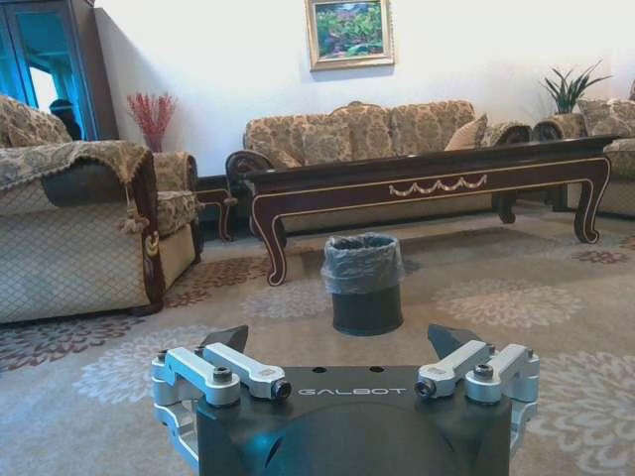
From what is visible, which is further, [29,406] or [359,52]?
[359,52]

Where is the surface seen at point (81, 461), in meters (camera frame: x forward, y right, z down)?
(0.752, -0.461, 0.424)

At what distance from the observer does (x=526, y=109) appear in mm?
3842

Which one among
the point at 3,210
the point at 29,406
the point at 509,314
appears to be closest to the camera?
the point at 29,406

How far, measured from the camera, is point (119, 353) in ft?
4.02

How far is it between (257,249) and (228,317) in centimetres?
116.8

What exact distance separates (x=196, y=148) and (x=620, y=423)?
353.3cm

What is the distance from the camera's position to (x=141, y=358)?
1.18 metres

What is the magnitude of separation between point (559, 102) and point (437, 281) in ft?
10.09

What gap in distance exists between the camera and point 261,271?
80.19 inches

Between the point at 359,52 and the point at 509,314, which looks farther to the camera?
the point at 359,52

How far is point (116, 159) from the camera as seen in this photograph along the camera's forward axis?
4.295ft

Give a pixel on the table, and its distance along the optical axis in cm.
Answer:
(427, 178), 174.8 cm

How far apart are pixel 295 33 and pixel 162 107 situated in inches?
53.77

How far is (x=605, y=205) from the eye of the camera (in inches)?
92.02

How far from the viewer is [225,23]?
343.7 cm

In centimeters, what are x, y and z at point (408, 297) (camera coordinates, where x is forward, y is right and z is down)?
(145.3, 33.1, 19.9)

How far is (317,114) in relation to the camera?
3.44m
